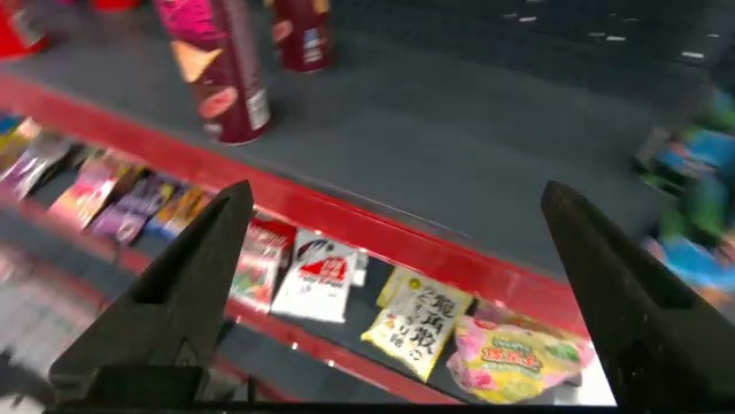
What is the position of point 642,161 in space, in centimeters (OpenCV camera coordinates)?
(26.0, -4.6, 35.6)

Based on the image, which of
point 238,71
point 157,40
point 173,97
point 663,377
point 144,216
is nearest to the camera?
point 663,377

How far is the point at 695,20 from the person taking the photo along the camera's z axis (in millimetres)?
384

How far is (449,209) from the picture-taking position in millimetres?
327

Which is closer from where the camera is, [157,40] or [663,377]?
[663,377]

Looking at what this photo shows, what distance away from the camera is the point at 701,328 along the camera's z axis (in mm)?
73

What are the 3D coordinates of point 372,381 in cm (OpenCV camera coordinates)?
(0.8, 30.8, 67.6)

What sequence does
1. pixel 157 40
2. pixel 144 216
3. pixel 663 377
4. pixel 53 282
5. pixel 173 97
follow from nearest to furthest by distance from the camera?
1. pixel 663 377
2. pixel 173 97
3. pixel 157 40
4. pixel 144 216
5. pixel 53 282

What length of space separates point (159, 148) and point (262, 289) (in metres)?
0.387

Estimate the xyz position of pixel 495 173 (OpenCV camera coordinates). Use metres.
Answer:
(0.121, -0.035, 0.360)

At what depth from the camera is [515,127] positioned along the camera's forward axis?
0.408 metres

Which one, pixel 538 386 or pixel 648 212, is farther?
pixel 538 386

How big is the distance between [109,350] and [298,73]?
0.439 metres

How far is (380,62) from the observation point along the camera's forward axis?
18.99 inches

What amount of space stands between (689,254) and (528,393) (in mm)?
425

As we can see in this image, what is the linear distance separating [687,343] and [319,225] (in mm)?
294

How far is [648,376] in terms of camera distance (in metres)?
0.077

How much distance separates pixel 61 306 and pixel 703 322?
1.512 metres

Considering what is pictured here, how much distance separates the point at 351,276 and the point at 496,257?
17.18 inches

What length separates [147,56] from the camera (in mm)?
477

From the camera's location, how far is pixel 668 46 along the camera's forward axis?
40.7cm

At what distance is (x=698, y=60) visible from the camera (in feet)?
1.328

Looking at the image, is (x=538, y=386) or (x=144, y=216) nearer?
(x=538, y=386)
